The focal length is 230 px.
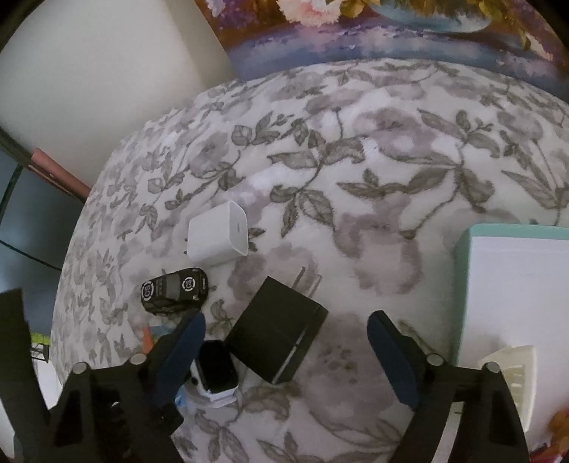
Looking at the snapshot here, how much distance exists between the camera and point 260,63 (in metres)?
0.29

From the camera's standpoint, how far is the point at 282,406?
11.6 cm

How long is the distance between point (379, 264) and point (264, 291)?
0.07 meters

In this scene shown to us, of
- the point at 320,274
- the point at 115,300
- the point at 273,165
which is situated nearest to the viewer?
the point at 320,274

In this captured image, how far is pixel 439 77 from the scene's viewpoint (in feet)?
0.58

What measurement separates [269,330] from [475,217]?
0.15 m

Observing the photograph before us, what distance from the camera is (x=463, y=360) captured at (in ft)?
0.28

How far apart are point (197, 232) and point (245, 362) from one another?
0.340 ft

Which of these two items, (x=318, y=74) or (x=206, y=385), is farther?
(x=318, y=74)

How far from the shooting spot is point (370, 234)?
0.467 ft

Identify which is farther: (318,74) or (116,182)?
(116,182)

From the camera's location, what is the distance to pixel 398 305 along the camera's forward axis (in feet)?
0.39

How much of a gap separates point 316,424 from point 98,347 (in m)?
0.30

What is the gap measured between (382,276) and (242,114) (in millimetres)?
254

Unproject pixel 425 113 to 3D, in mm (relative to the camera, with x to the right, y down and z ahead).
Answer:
(129, -112, 163)

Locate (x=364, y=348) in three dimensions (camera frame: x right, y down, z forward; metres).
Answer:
(0.047, 0.067, 0.115)

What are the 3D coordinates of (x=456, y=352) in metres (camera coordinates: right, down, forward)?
(0.086, 0.058, 0.078)

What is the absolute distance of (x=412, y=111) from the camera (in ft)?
0.56

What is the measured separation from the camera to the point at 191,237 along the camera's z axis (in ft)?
0.56

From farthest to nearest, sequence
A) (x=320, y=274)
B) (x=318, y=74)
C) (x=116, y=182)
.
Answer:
(x=116, y=182)
(x=318, y=74)
(x=320, y=274)

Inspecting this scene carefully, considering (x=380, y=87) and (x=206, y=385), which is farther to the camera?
(x=380, y=87)

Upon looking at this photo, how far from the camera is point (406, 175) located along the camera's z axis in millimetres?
147
